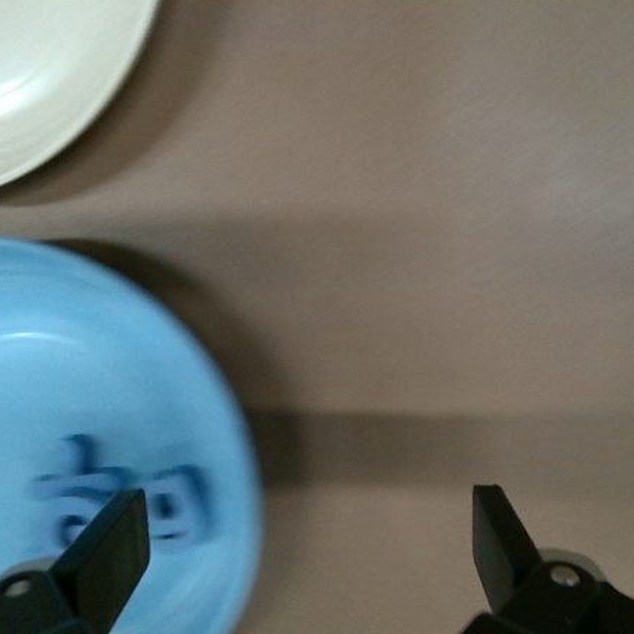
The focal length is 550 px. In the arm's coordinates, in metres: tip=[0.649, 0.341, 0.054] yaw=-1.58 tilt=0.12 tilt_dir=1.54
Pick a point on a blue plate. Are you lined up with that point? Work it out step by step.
Blue plate: at (49, 390)
Going straight down, the gripper lands at: (334, 433)
Offset right in the image ≈ -0.114 m
Offset up in the image ≈ 0.016 m
Image right, in the arm's axes = (cos(yaw), sin(yaw)) = (cos(-1.58), sin(-1.58)) = (-0.009, -1.000)
Image up, in the arm's axes = (-sin(yaw), cos(yaw)) = (1.000, -0.009)
Move = offset right × image right + offset up × image up = -0.114 × (-0.009, -1.000) + 0.016 × (1.000, -0.009) = (0.017, 0.114) m
Target = tip + move = (0.649, 0.341) + (0.017, 0.114) = (0.666, 0.455) m
Distance to move = √(0.017² + 0.114²) = 0.115 m
Lined up (within 0.02 m)? 0.115 ≥ 0.02, so no
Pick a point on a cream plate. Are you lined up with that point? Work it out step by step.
Cream plate: at (13, 44)
Going straight down, the gripper lands at: (334, 433)
Offset right in the image ≈ -0.118 m
Offset up in the image ≈ 0.148 m
Image right, in the arm's axes = (cos(yaw), sin(yaw)) = (cos(-1.58), sin(-1.58)) = (-0.009, -1.000)
Image up, in the arm's axes = (-sin(yaw), cos(yaw)) = (1.000, -0.009)
Move = offset right × image right + offset up × image up = -0.118 × (-0.009, -1.000) + 0.148 × (1.000, -0.009) = (0.149, 0.117) m
Target = tip + move = (0.649, 0.341) + (0.149, 0.117) = (0.798, 0.458) m
Distance to move = √(0.149² + 0.117²) = 0.189 m
Lined up (within 0.02 m)? 0.189 ≥ 0.02, so no
